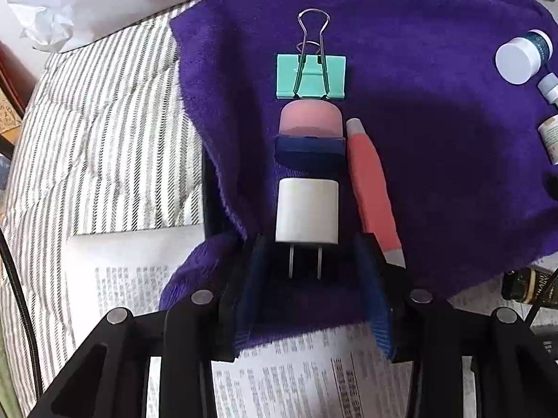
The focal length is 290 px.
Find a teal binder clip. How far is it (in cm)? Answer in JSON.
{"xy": [311, 75], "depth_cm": 16.8}
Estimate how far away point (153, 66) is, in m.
0.191
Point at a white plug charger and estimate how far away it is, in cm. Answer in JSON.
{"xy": [307, 213], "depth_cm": 12.2}
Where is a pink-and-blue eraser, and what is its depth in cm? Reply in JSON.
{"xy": [311, 133], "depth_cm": 14.4}
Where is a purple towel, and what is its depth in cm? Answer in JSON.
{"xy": [434, 133], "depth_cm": 17.2}
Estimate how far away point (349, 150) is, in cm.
15.2
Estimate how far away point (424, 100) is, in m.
0.183
